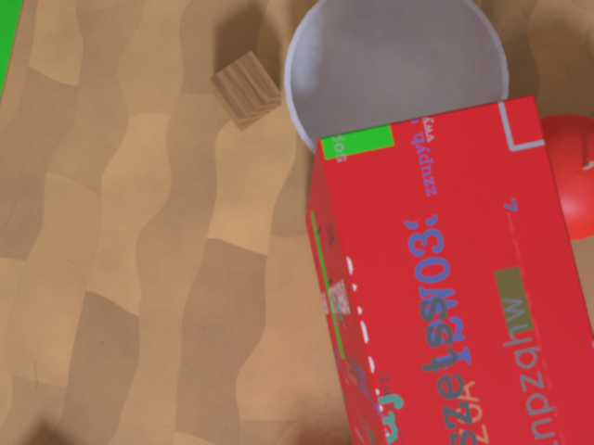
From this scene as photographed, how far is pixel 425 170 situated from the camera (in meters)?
0.240

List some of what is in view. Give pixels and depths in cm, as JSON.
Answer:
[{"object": "bowl", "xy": [389, 63], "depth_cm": 46.0}]

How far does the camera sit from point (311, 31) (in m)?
0.442

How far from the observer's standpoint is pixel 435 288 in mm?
236

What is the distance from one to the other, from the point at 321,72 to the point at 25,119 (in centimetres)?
16.4

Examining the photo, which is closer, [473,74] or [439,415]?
[439,415]

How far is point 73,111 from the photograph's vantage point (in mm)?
460

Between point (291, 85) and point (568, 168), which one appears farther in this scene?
point (291, 85)

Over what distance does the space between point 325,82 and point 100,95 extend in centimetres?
12.3

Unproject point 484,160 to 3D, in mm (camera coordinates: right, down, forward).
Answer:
(54, -18, 240)

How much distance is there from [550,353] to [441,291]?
0.114 feet

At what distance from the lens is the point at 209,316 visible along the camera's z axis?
17.66 inches

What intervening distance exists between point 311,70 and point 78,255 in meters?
0.160

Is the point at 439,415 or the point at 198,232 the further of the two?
the point at 198,232

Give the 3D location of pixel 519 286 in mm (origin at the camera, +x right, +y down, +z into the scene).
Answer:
(62, 18, 236)

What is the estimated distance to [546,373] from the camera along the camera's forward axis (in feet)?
0.767

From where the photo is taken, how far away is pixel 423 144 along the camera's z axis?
0.241 metres

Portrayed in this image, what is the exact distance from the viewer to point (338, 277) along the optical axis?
27.9cm
